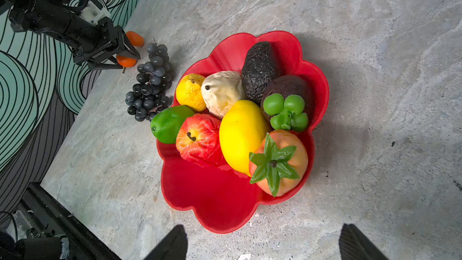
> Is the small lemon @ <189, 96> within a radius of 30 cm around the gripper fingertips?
Yes.
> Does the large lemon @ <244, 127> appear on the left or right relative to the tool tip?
Left.
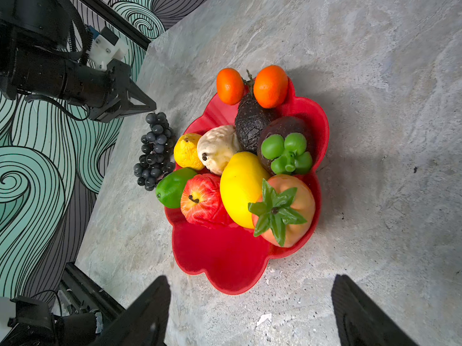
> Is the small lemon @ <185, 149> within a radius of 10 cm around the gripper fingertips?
No.
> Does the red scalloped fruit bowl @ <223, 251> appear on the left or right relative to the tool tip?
Left.
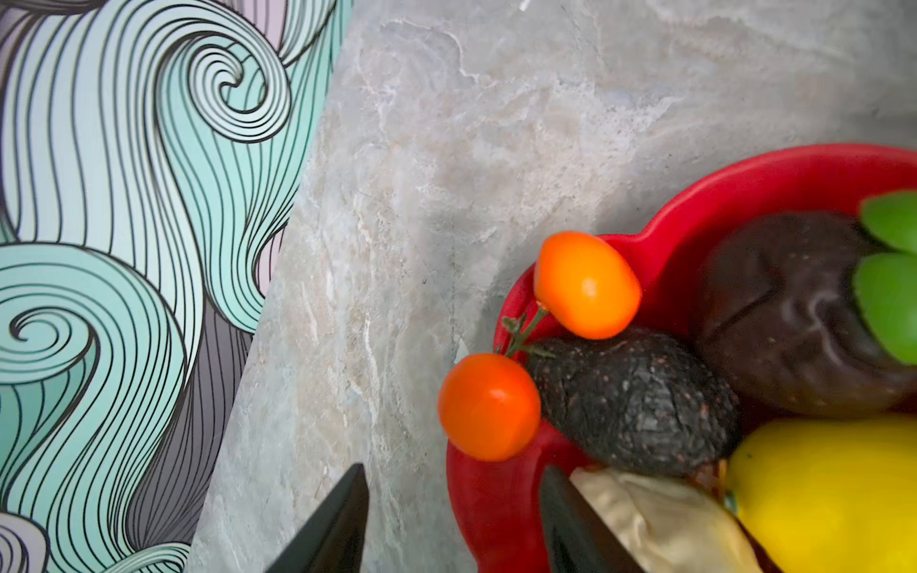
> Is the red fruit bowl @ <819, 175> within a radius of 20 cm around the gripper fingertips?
Yes.
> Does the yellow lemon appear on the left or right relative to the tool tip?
Right.
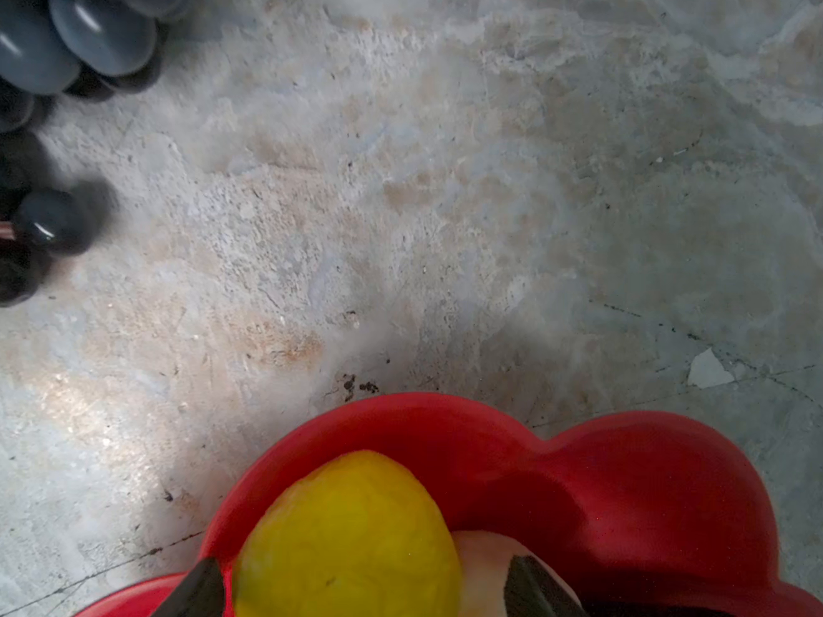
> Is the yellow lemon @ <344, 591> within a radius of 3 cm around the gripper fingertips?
Yes.
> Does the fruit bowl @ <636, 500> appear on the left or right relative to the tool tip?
Right.
